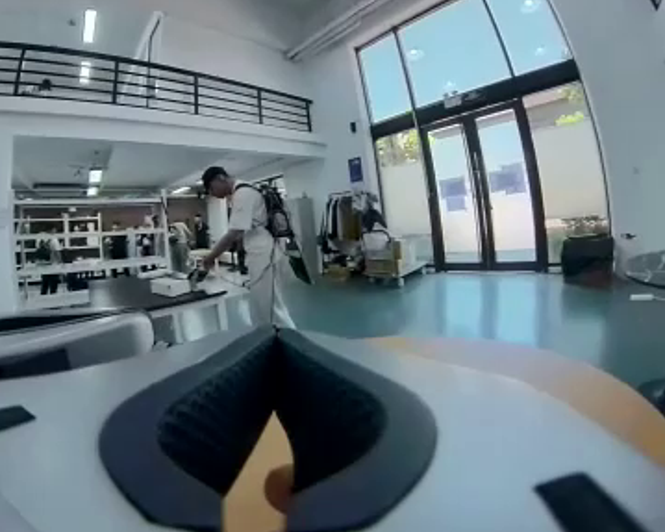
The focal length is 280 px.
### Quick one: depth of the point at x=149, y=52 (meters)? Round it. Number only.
3.1

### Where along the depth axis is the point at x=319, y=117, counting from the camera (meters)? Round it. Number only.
4.6

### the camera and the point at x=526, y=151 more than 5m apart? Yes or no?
no

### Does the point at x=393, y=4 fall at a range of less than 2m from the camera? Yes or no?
no

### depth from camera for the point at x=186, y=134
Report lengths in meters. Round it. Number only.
2.9

